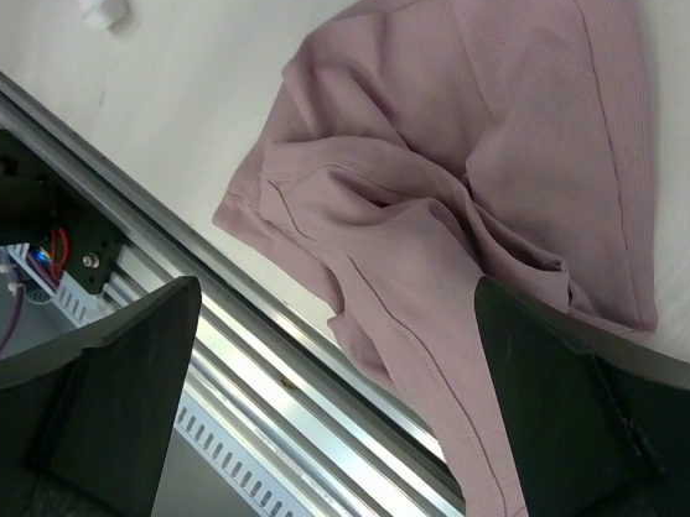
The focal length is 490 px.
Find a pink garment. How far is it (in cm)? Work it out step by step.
Pixel: (456, 136)
Edge pixels: (359, 3), (641, 331)
Span in pixels = √((641 - 359)² + (331 - 3)²) = 433 px
Real span ≈ 25.0 cm
Distance from the camera = focal length · real span / span in pixels = 490 · 25.0 / 433 = 28.3 cm
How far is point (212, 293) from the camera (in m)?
0.386
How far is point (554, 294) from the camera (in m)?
0.235
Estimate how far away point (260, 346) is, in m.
0.370
